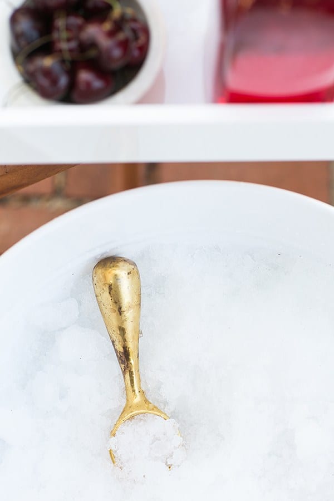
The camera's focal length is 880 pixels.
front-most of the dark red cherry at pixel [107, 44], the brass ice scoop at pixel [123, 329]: The dark red cherry.
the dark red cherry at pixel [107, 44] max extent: 1 inch.
